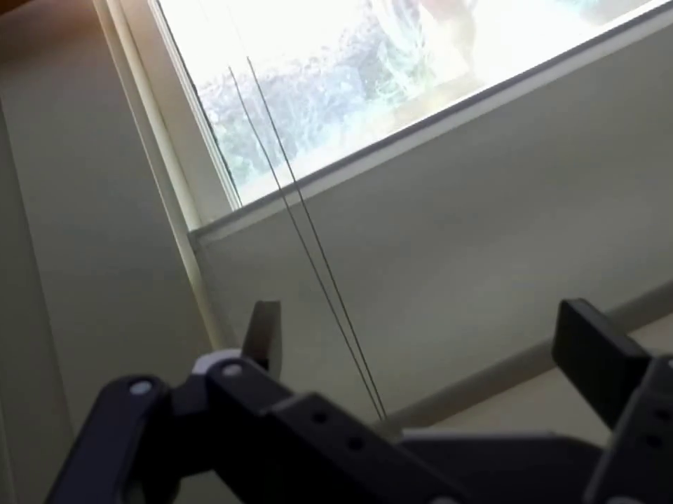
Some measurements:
Query: Tell me the distance from the viewpoint to point (284,260). Use a full sentence.
Result: The distance from the camera to point (284,260) is 464 mm.
Query: What is the distance between the camera and point (136,101)? Use a full sentence.
Result: The distance from the camera to point (136,101) comes out to 553 mm.
Query: How far apart, point to point, are point (642,414) and point (284,260)? Use a full sentence.
Result: The segment joining point (642,414) and point (284,260) has a length of 385 mm.
Query: Relative to point (642,414), how far back does point (397,376) sit? Use a full sentence.
Result: Subtracting the depth of point (642,414) from that of point (397,376) gives 320 mm.
Query: distance camera point (520,195)
Use a full sentence.
Result: The depth of point (520,195) is 441 mm.
Query: How far does the camera sit from point (209,262)? Use a full sentence.
Result: From where the picture was taken, point (209,262) is about 479 mm away.
Query: Say the depth of point (559,246). Use a full sentence.
Result: The camera is separated from point (559,246) by 422 mm.
